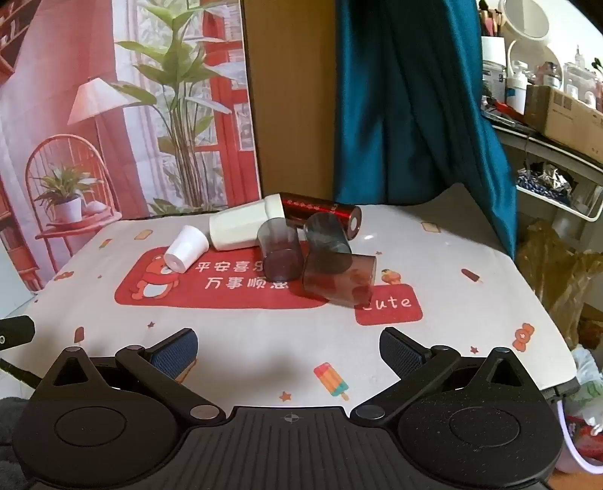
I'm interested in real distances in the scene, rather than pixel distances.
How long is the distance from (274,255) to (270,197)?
0.129 meters

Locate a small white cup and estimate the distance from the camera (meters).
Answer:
[186, 248], 0.447 meters

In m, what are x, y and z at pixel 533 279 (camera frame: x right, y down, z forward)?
(0.497, 0.035, 0.418)

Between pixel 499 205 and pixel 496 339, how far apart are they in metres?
0.258

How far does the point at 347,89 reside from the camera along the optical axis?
48.2 centimetres

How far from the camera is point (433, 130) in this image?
45.9cm

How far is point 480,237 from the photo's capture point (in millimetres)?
492

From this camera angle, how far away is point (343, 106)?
505mm

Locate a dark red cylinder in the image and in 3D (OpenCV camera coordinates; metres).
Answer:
(302, 205), at (0.019, -0.110, 0.536)

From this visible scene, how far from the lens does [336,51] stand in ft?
1.442

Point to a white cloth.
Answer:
(452, 339)

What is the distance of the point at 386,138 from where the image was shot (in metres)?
0.528

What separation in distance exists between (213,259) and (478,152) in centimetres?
50.5

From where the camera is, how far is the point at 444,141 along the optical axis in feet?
1.526

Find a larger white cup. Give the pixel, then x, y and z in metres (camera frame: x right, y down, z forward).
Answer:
[241,225], at (-0.087, -0.062, 0.474)

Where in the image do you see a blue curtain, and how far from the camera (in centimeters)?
[414,105], 44.1 centimeters

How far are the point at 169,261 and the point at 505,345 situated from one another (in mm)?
534

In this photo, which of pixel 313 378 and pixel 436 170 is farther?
pixel 436 170

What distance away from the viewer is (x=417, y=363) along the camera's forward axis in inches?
3.69

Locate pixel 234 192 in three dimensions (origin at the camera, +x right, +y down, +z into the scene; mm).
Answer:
(-179, -218, 847)

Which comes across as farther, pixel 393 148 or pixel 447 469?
pixel 393 148

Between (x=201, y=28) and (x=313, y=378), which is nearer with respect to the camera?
(x=313, y=378)
